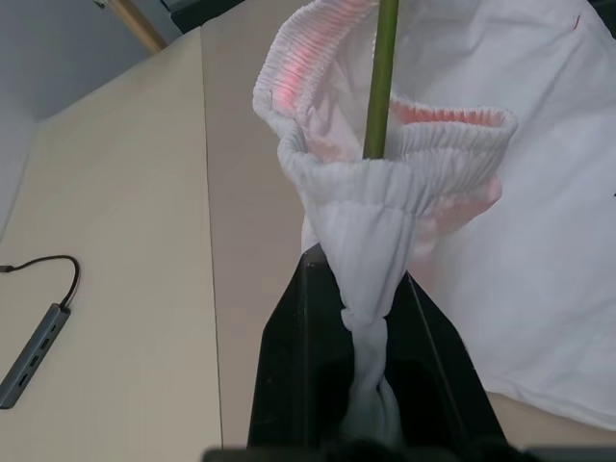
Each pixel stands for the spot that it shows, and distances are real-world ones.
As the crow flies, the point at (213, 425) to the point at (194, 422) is 1.8 cm.
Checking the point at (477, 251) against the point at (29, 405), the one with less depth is the point at (477, 251).
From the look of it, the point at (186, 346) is 33.5 cm from the camera.
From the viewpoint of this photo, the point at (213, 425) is 28.8 cm away.
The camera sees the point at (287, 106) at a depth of 10.9 cm.
